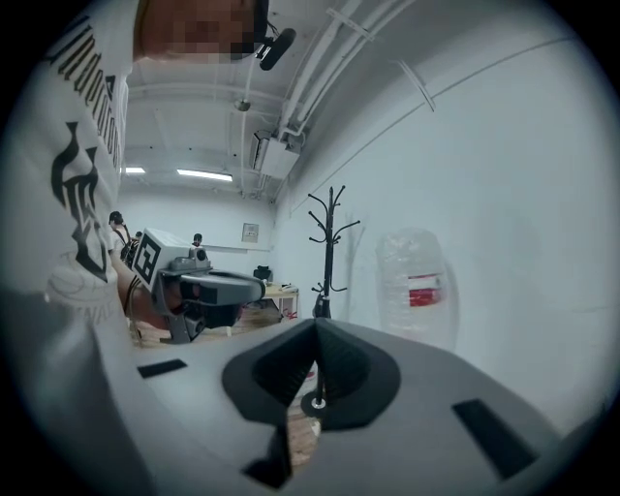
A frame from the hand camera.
**What's the distance from my viewpoint to the surface at (388, 217), in mm? Digits only.**
794

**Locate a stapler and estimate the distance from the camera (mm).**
not found

**Which is closer to where the photo was taken from, the surface at (410, 196) or the black coat stand?**
surface at (410, 196)

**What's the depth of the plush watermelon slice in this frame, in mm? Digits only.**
no plush watermelon slice in this image

